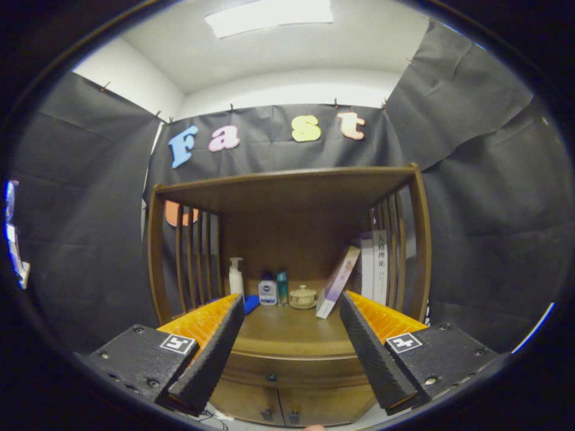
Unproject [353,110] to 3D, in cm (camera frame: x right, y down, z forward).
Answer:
(48.3, -91.1, 121.2)

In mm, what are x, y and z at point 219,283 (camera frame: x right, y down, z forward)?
(-247, 277, 636)

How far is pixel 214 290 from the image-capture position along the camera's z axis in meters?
0.599

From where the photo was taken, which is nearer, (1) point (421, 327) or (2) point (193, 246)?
(1) point (421, 327)

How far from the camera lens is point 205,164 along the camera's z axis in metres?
1.172

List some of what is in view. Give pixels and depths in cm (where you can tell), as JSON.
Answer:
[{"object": "worktop", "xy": [289, 328], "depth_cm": 40.6}, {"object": "shelf", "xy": [289, 239], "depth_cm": 64.7}, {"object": "ceiling panel", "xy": [269, 15]}, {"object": "drawer", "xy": [295, 367], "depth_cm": 25.2}, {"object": "white book", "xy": [378, 266], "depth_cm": 43.8}]

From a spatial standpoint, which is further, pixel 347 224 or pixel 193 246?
pixel 347 224

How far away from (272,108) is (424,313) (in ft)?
5.161

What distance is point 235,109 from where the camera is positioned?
1.303 m

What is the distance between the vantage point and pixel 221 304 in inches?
5.04

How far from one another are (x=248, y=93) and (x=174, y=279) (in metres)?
2.299

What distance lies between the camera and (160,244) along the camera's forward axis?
1.259 ft

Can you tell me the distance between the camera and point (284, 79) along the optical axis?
6.115ft

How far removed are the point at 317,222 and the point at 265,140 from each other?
33.11 inches

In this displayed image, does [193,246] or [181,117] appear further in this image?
[181,117]

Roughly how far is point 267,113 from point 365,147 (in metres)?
0.755

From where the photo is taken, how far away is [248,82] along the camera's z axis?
77.64 inches

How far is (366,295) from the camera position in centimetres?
43.5
